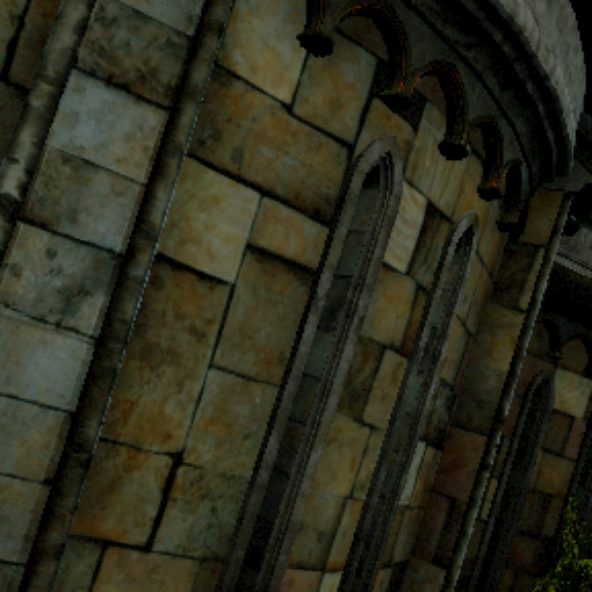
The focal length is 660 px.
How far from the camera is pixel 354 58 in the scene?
3.45 m

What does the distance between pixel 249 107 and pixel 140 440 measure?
63.2 inches

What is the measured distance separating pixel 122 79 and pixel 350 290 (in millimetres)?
1655

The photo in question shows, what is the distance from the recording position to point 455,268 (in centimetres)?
441

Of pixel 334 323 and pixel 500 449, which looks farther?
pixel 500 449

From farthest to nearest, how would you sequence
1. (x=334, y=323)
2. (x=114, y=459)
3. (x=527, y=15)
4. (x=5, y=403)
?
(x=527, y=15)
(x=334, y=323)
(x=114, y=459)
(x=5, y=403)

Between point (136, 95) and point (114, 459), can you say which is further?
point (114, 459)

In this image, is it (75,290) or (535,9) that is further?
(535,9)

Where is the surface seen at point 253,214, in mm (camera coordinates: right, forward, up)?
(-215, 3142, 376)

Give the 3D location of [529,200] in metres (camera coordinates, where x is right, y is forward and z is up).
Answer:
(1.65, 5.27, 0.68)

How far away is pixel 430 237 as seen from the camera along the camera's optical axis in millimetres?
4047

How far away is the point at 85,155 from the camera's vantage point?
240 centimetres

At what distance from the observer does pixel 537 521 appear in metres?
7.55

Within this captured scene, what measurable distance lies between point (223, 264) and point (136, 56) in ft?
3.23

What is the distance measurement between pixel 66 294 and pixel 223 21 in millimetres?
1235

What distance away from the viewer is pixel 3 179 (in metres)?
2.24

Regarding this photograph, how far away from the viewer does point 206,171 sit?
298 cm

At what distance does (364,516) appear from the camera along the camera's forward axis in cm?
390

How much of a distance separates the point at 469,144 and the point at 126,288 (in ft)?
8.49

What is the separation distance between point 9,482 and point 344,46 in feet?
8.40

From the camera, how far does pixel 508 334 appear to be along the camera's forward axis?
527cm

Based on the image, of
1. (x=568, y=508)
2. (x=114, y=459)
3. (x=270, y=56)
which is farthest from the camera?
(x=568, y=508)

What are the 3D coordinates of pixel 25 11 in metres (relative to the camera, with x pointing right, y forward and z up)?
(-1.10, 2.60, 1.16)
